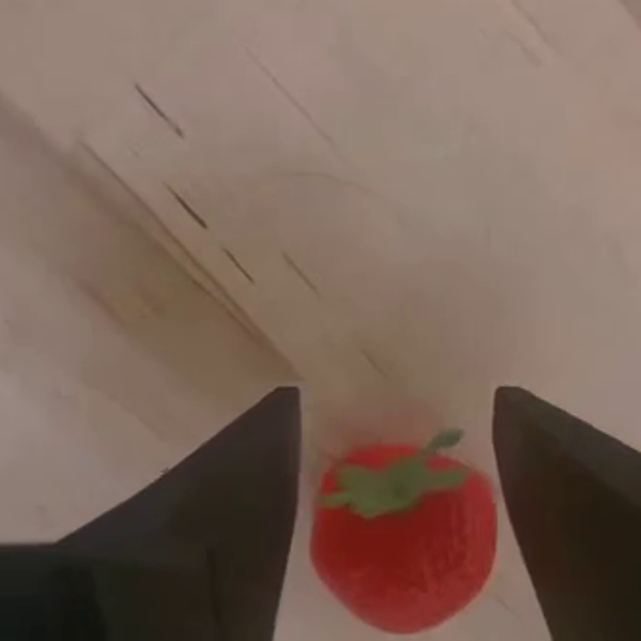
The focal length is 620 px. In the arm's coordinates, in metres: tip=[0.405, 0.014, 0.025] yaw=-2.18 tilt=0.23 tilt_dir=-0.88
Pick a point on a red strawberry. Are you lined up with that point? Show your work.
Red strawberry: at (406, 525)
Spot straight below the gripper: (381, 356)
Offset right in the picture ≈ 0.000 m
Offset up in the picture ≈ -0.023 m
Picture right, in the arm's axes = (cos(yaw), sin(yaw)) = (cos(-2.18), sin(-2.18)) = (-0.572, -0.820)
Picture up, in the arm's axes = (-sin(yaw), cos(yaw)) = (0.820, -0.572)
Move = offset right × picture right + offset up × picture up = 0.000 × (-0.572, -0.820) + (-0.023) × (0.820, -0.572) = (-0.019, 0.013) m
Target = tip + move = (0.405, 0.014) + (-0.019, 0.013) = (0.386, 0.027) m
Distance to move = √((-0.019)² + 0.013²) = 0.023 m
Lined up (within 0.02 m)? 0.023 ≥ 0.02, so no
